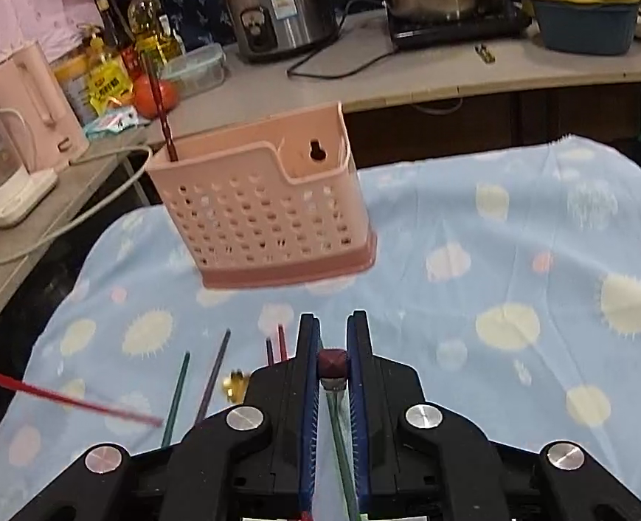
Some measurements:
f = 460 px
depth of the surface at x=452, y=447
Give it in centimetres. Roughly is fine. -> Depth: 7 centimetres.
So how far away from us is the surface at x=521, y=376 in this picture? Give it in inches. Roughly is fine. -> Depth: 11 inches.
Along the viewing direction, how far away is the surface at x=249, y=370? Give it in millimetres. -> Depth: 376 millimetres.
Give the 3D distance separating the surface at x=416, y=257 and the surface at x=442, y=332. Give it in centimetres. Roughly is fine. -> The distance is about 10 centimetres.
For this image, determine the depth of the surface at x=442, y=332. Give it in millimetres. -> The surface at x=442, y=332 sits about 343 millimetres away.
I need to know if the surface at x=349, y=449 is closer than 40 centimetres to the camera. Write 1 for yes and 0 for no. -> 1
